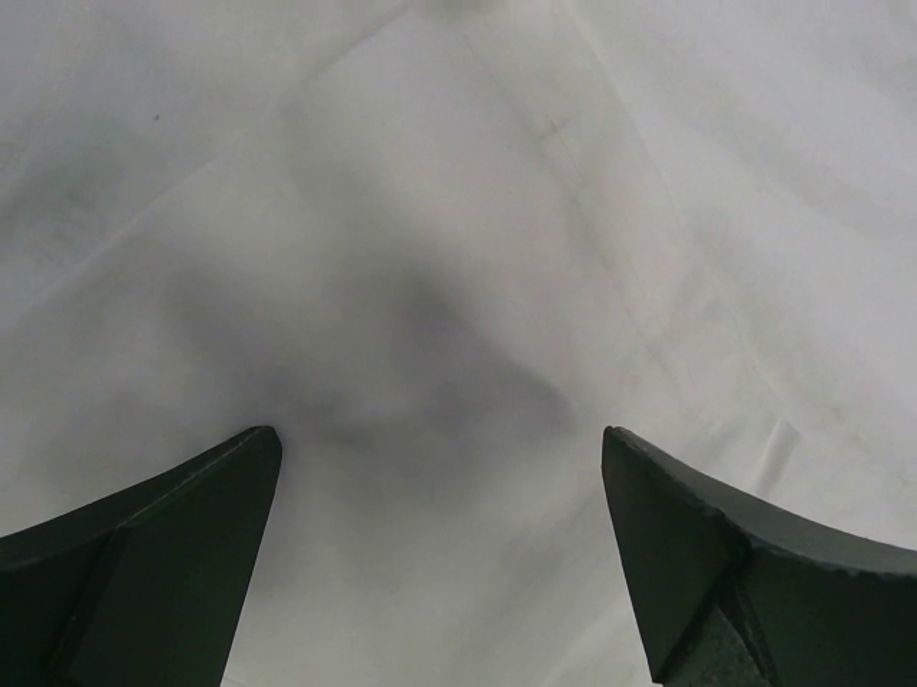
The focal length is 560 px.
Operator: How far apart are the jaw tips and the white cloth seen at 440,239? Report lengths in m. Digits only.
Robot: 0.053
